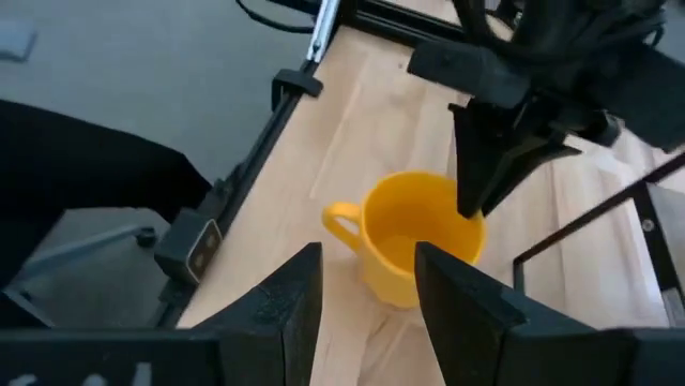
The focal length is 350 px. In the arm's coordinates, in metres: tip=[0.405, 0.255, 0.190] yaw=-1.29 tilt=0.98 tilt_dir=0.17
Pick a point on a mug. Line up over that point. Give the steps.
Mug: pixel (405, 214)
Going straight down, the gripper lands at: (314, 360)
Error right in the image ≈ 0.070 m
Error up in the image ≈ 0.108 m
Image right, in the arm's axes = (cos(yaw), sin(yaw)) = (cos(-1.29), sin(-1.29)) = (0.277, -0.961)
Image up, in the arm's axes = (-sin(yaw), cos(yaw)) = (0.961, 0.277)
Move = error right × image right + error up × image up = 0.070 × (0.277, -0.961) + 0.108 × (0.961, 0.277) = (0.123, -0.037) m
Target = tip + move = (0.405, 0.255) + (0.123, -0.037) = (0.528, 0.218) m
Length of the move = √(0.123² + (-0.037)²) = 0.128 m
Lined up before moving (within 0.02 m)? 0.128 ≥ 0.02, so no
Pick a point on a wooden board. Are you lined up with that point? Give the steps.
Wooden board: pixel (369, 132)
Going straight down, the gripper lands at: (314, 360)
Error right in the image ≈ 0.056 m
Error up in the image ≈ 0.248 m
Image right, in the arm's axes = (cos(yaw), sin(yaw)) = (cos(-1.29), sin(-1.29)) = (0.277, -0.961)
Image up, in the arm's axes = (-sin(yaw), cos(yaw)) = (0.961, 0.277)
Move = error right × image right + error up × image up = 0.056 × (0.277, -0.961) + 0.248 × (0.961, 0.277) = (0.254, 0.015) m
Target = tip + move = (0.405, 0.255) + (0.254, 0.015) = (0.659, 0.270) m
Length of the move = √(0.254² + 0.015²) = 0.254 m
Lined up (within 0.02 m)? 0.254 ≥ 0.02, so no
